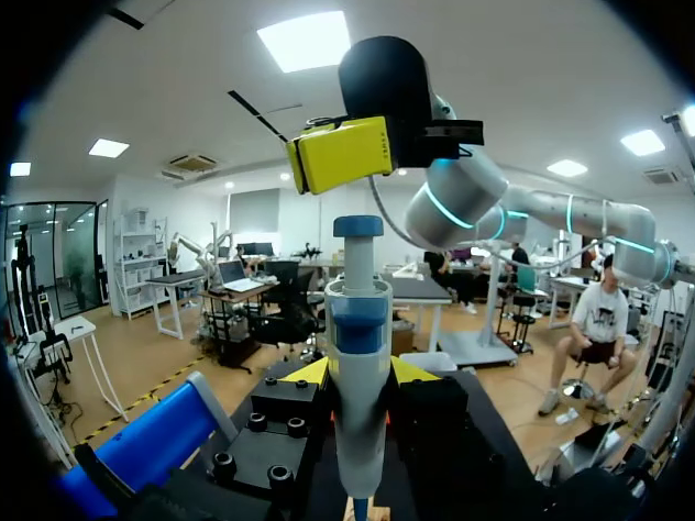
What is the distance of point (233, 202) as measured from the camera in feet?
18.265

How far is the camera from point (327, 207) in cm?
537.1

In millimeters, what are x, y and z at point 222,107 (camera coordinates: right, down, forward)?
(-1318, -1617, 1797)

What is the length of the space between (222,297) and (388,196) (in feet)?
14.262

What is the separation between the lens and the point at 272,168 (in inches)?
152.15

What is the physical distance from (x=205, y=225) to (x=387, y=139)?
6132mm

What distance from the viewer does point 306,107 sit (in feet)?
6.887

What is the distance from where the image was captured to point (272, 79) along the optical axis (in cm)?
151.8

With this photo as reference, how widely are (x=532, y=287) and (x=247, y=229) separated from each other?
19.376ft

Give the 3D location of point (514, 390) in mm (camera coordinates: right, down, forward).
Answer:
(1405, 1094, 1374)

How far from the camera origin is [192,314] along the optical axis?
3.238 metres

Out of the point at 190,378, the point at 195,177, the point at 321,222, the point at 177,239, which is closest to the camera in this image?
the point at 190,378

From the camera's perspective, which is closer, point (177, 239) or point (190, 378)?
point (190, 378)

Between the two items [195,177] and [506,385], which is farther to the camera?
[195,177]

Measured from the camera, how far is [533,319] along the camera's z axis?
2026mm

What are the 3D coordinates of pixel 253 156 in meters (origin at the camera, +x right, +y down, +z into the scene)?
(-1.599, -1.769, 3.461)

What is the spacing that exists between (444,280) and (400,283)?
7.711 ft

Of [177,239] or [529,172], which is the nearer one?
[177,239]

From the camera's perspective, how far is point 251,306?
112.46 inches

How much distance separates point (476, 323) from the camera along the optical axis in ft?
10.239

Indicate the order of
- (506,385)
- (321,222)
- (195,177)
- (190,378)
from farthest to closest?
(321,222) → (195,177) → (506,385) → (190,378)

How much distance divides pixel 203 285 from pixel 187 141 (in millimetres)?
2519

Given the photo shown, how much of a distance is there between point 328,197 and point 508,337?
4.622m
